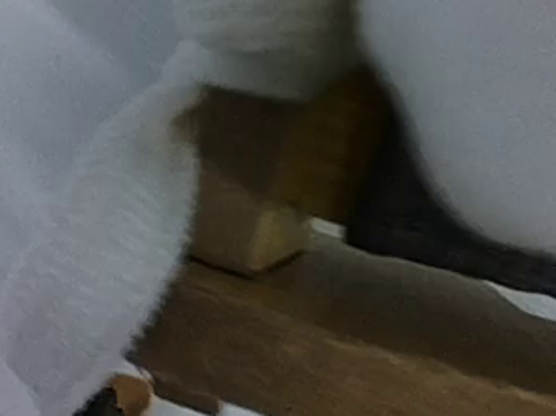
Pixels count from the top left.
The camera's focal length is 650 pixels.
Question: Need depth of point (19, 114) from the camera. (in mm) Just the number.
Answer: 186

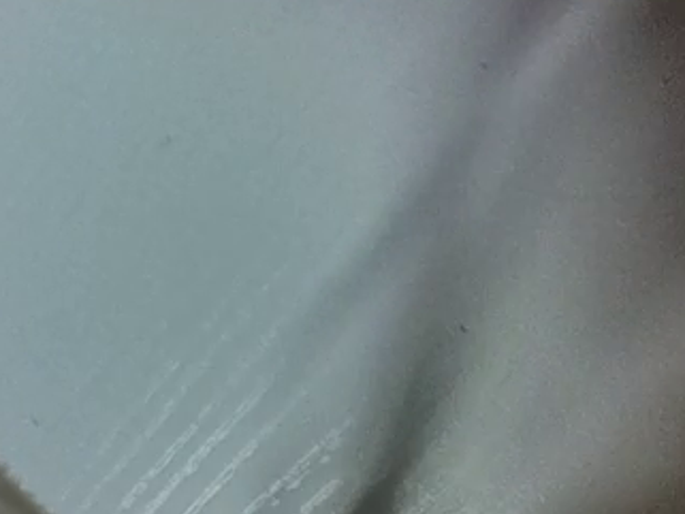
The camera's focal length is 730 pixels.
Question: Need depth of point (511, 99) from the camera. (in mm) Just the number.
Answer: 104

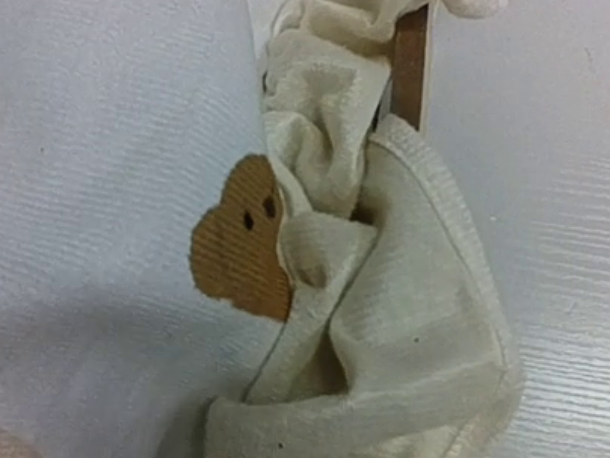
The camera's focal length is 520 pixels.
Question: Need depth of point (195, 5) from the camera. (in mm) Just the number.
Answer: 97

